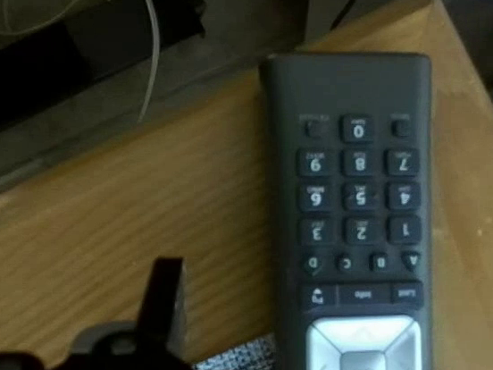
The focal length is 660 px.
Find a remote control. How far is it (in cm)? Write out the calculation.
Pixel: (349, 99)
Opposite edges: (274, 243), (430, 237)
Apparent size = sqrt((430 - 274)^2 + (243 - 237)^2) = 156 px
Actual size: about 4.7 cm
Distance from the camera = focal length * actual size / apparent size = 660 * 4.7 / 156 = 19.9 cm
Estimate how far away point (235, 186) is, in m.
0.212
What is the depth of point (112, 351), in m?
0.113
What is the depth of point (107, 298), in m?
0.206
